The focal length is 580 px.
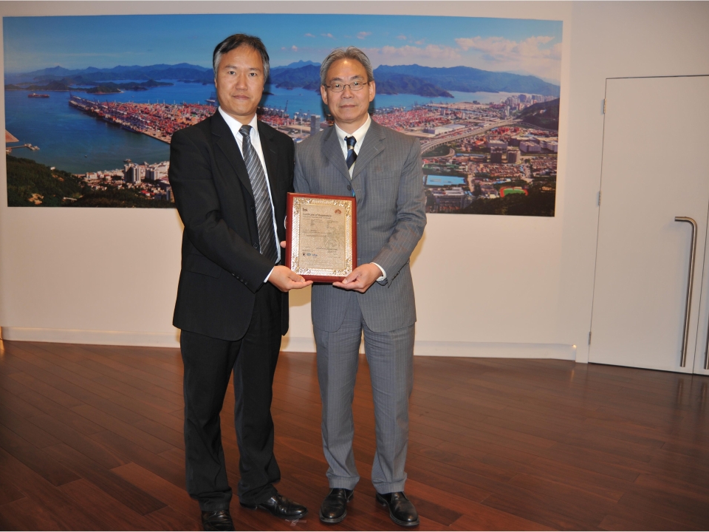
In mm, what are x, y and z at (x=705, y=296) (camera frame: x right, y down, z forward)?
(2651, 232, 4478)

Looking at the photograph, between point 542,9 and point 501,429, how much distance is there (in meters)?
3.27

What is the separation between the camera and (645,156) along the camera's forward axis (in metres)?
4.50

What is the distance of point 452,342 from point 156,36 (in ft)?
11.5

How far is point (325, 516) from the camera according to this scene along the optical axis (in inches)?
91.6

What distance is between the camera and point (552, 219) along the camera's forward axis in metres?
4.74

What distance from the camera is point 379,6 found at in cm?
465

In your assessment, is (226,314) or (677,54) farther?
(677,54)

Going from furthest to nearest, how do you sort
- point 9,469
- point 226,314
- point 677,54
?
point 677,54 → point 9,469 → point 226,314

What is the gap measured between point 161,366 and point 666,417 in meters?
3.46

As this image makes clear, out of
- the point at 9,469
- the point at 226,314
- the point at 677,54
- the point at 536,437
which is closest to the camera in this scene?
the point at 226,314

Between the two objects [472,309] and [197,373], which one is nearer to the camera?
[197,373]

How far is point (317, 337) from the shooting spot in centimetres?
237

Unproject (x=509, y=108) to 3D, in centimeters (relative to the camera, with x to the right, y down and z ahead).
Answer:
(125, -127, 472)

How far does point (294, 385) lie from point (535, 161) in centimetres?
260

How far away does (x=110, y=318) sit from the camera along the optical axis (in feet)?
16.3

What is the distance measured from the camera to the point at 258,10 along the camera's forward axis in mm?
4679

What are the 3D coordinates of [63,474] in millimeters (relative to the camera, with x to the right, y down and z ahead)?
(-1337, 960, 2640)

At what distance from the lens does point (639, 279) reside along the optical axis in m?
4.61

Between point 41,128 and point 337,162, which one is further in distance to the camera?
point 41,128

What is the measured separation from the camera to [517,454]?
118 inches

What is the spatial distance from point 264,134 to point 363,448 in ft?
5.57

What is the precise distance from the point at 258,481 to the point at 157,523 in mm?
420
